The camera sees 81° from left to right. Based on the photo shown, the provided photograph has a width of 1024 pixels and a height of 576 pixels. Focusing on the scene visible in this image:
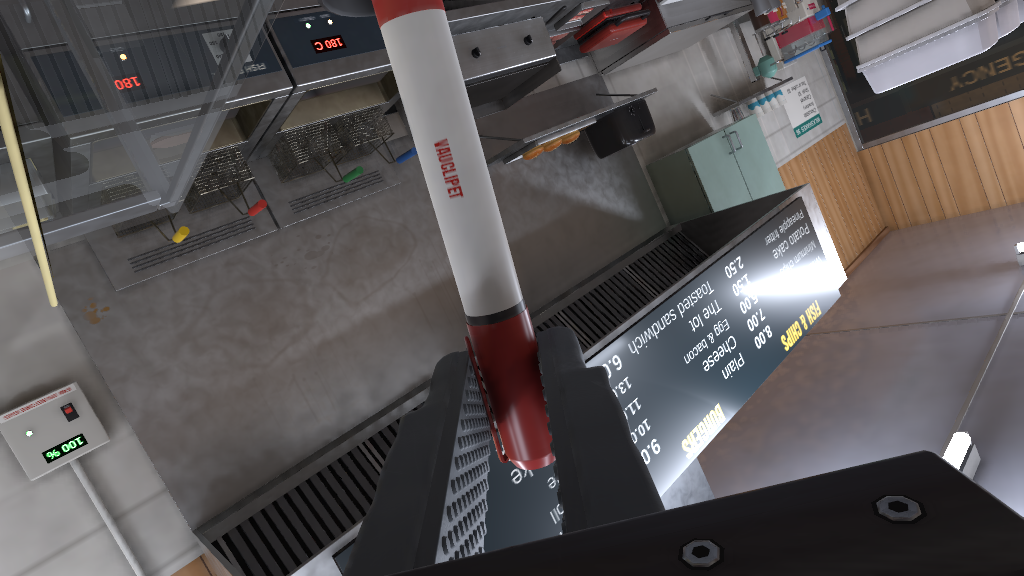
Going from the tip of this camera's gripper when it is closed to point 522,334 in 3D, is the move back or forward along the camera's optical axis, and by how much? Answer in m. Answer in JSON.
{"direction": "back", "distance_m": 0.018}

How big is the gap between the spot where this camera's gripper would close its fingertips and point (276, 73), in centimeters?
166.9

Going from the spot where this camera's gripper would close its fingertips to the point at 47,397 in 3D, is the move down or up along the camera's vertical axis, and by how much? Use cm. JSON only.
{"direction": "down", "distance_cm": 27.9}

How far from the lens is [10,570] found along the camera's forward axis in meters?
1.614

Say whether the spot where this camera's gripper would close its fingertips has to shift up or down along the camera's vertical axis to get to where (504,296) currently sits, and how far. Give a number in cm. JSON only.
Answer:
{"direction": "up", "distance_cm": 2.5}

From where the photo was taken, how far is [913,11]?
0.861 m

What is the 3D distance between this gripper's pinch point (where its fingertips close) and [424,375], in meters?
2.282

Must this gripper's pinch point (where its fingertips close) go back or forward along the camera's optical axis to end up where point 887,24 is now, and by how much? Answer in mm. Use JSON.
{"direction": "forward", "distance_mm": 706}

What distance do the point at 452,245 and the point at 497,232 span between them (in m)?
0.013

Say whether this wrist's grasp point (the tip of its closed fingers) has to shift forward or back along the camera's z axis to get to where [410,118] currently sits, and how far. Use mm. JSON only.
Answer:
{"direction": "back", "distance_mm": 30}

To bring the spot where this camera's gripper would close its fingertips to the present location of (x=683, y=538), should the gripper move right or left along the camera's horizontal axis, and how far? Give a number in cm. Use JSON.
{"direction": "right", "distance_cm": 1.9}

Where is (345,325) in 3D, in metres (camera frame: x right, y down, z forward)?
(-0.629, 0.142, 2.258)

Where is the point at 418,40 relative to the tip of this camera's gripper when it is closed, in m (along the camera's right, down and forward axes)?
(-0.023, -0.087, -0.039)

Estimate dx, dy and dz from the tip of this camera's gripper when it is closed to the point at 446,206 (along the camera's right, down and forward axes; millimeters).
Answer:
(-17, -48, -28)

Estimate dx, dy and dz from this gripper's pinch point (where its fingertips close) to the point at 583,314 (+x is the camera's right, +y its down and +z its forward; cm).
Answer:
(33.2, 9.6, 259.8)

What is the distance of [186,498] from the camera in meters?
1.871

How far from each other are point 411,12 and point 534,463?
4.90 inches

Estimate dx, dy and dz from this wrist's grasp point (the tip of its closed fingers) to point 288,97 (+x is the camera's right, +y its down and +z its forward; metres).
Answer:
(-0.636, -0.569, 1.516)

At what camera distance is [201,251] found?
2004 mm
